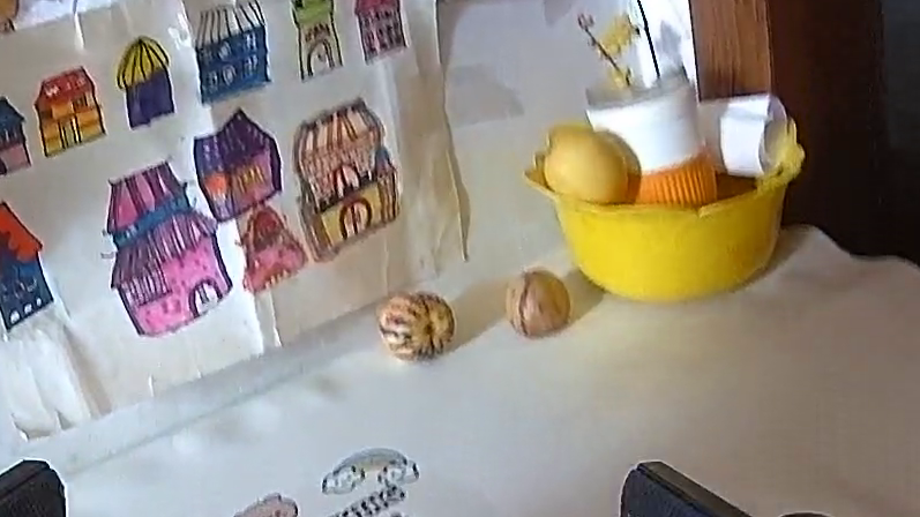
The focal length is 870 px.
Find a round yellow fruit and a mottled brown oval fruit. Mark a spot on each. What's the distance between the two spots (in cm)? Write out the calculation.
Round yellow fruit: pixel (585, 167), depth ≈ 56.7 cm
Mottled brown oval fruit: pixel (412, 323), depth ≈ 60.6 cm
Gap across the image ≈ 15.7 cm
Depth gap = 60.6 − 56.7 = 3.9 cm
Distance = √(gap across the image² + depth gap²) = √(15.7² + 3.9²) = 16.2 cm
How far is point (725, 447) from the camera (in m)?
0.461
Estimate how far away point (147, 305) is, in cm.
57.1
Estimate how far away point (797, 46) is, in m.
0.635
